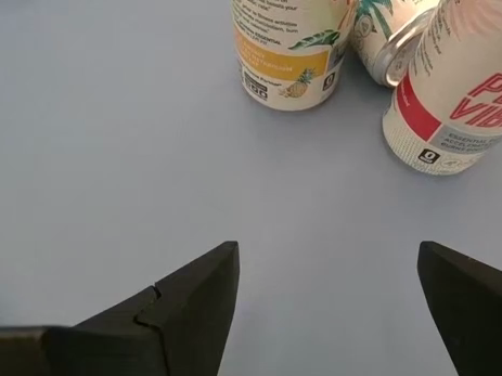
Q1. what is distance of the silver can @ (x=391, y=21) to the camera
Give it in inches.
A1. 6.6 in

Q2. Where do I need to move, side to side and up and down, to be pointing at the silver can @ (x=391, y=21), in inches?
A2. 1.4 in right, 3.0 in up

